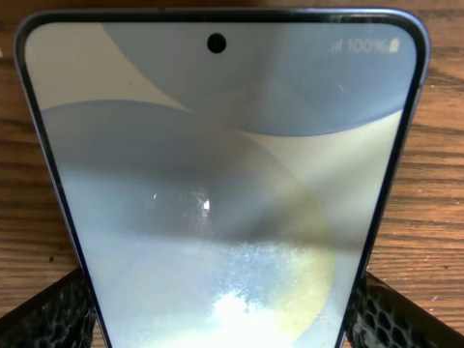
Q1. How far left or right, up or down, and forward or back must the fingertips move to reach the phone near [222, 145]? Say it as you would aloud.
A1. zero centimetres to the left, five centimetres up and one centimetre back

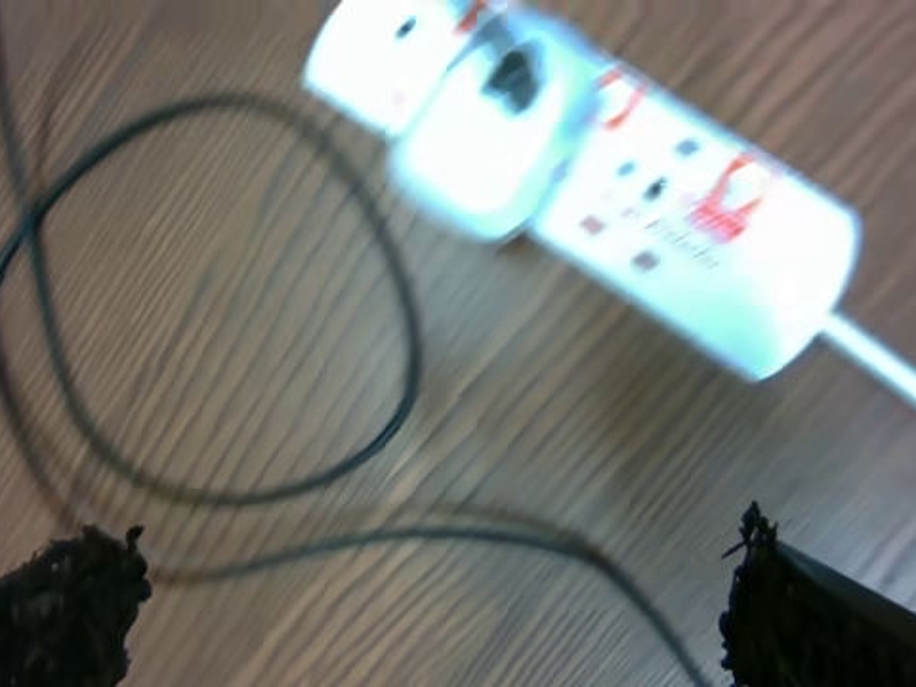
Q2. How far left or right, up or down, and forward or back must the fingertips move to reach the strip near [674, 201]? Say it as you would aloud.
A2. eight centimetres to the right, three centimetres up and fourteen centimetres forward

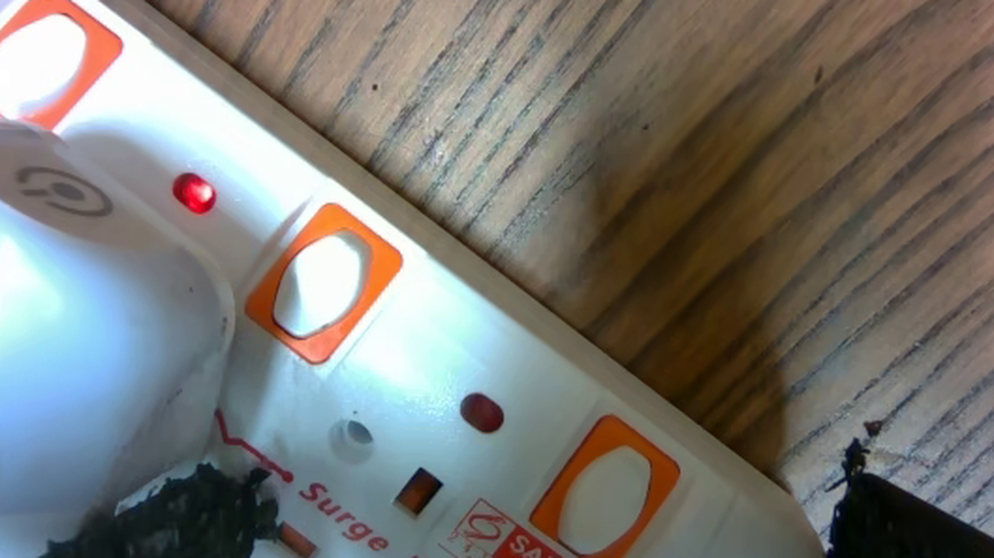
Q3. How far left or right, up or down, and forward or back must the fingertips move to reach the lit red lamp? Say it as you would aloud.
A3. five centimetres to the left, five centimetres up and two centimetres forward

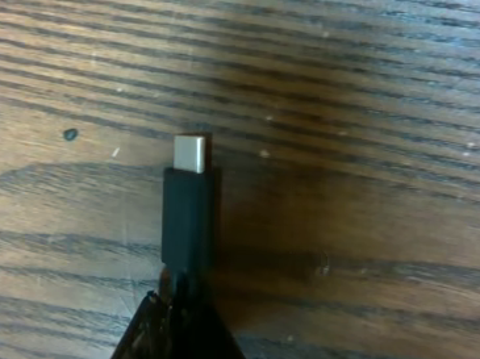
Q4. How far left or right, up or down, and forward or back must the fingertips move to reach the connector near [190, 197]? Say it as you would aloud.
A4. zero centimetres to the right, three centimetres up and zero centimetres back

